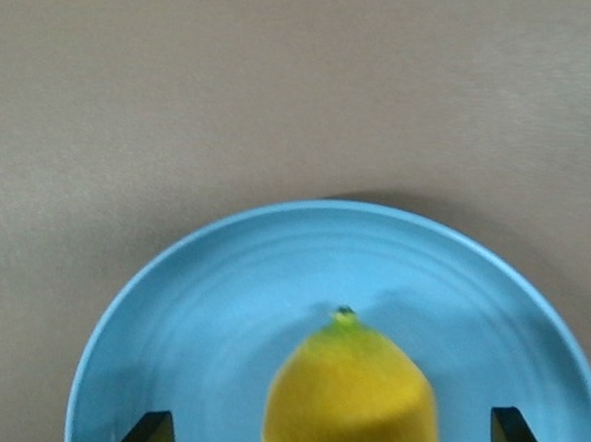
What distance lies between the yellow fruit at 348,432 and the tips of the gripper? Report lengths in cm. 1.1
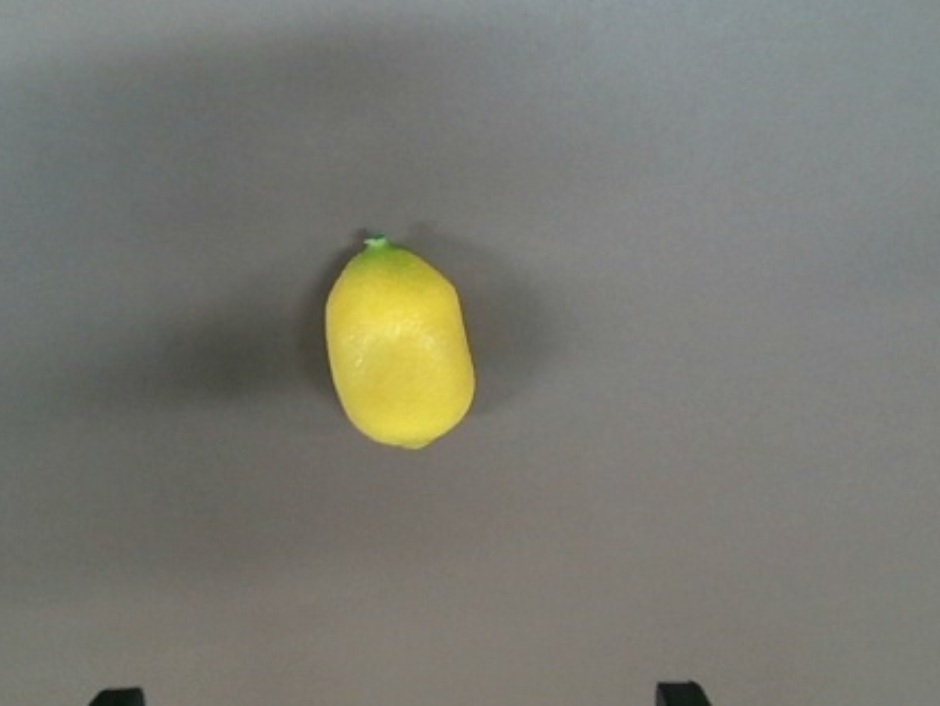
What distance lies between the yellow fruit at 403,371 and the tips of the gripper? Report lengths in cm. 19.5
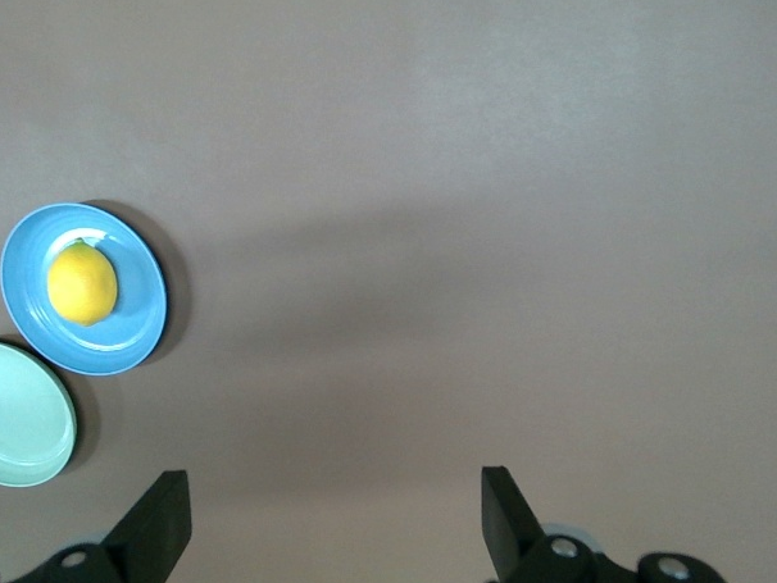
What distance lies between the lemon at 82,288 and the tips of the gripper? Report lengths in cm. 44.9
